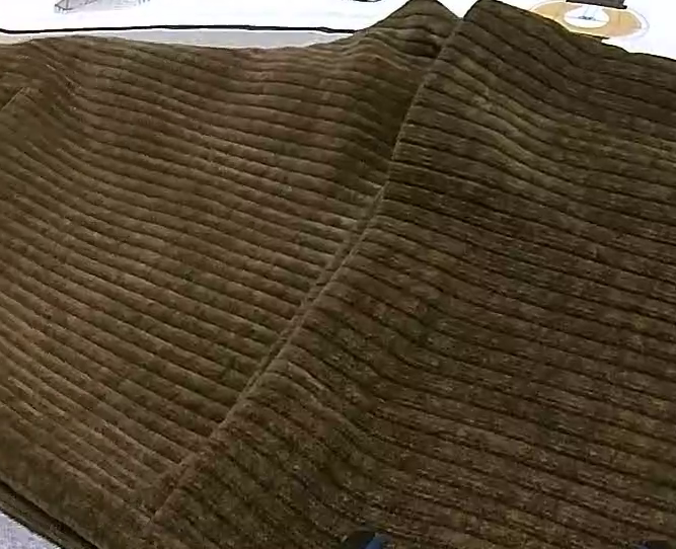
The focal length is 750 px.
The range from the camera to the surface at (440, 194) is 233 mm.
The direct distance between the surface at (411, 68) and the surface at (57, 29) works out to 346 mm.
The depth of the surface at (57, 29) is 520 mm.
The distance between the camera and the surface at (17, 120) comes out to 345 mm.
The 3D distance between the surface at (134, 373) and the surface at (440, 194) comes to 110 mm.
